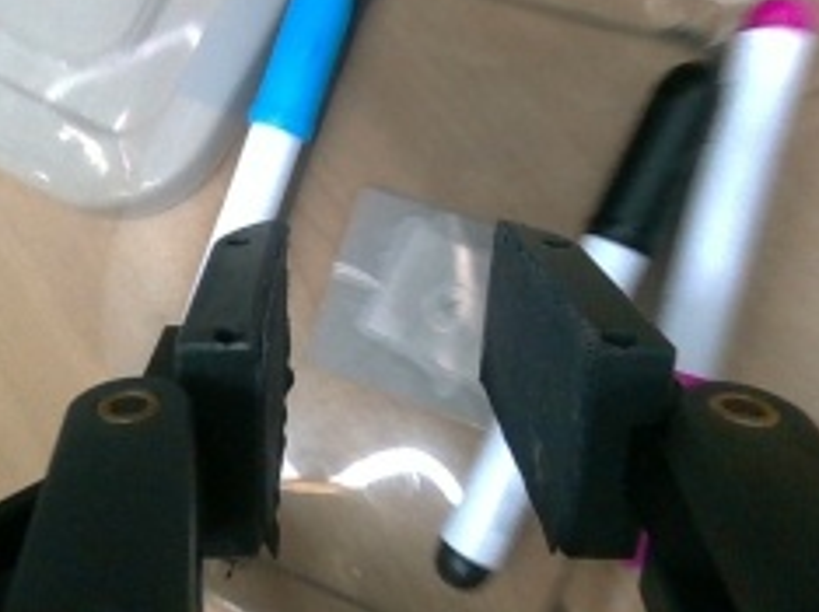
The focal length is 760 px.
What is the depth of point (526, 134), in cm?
20.0
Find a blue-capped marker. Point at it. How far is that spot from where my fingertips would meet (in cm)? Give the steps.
Where the fingertips would meet: pixel (373, 294), depth ≈ 11.2 cm
Blue-capped marker: pixel (285, 106), depth ≈ 19.9 cm
Ahead = object depth - fingertip depth = 19.9 - 11.2 = 8.7 cm
Right of the fingertips ≈ -1.6 cm
Down from the fingertips ≈ -4.4 cm
Straight-line distance = √(ahead² + right² + down²) = √(8.7² + (-1.6)² + (-4.4)²) = 9.9 cm
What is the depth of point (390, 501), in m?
0.202
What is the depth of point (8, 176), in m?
0.233
